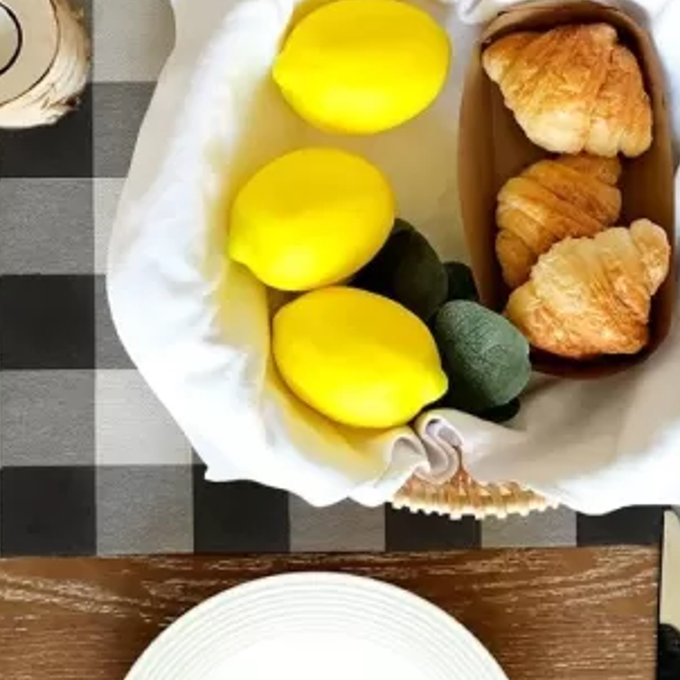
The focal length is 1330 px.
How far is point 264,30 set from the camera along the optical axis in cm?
70

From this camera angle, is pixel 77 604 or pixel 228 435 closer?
pixel 228 435

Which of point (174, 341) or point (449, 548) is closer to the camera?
point (174, 341)

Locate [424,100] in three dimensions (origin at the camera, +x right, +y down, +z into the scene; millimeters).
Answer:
(45, -128, 706)

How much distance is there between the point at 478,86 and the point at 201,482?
293 mm

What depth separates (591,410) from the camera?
73 centimetres

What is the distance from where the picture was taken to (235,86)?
0.70 m

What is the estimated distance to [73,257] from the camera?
2.66 feet

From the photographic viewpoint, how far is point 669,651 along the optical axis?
835mm

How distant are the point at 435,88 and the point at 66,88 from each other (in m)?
0.22

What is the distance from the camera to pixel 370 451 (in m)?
0.70

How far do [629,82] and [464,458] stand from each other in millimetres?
219

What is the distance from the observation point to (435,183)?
0.77 m

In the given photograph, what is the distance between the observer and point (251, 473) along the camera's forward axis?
703 millimetres

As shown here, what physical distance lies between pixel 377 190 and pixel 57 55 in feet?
0.59

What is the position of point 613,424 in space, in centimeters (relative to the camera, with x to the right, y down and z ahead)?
(14, 4, 71)

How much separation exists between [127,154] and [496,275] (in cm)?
24

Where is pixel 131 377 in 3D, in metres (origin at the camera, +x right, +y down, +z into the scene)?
(-0.13, 0.02, 0.82)

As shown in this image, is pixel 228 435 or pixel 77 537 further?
pixel 77 537

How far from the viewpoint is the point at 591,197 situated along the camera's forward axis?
28.2 inches

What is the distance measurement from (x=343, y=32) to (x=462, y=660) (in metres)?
0.37
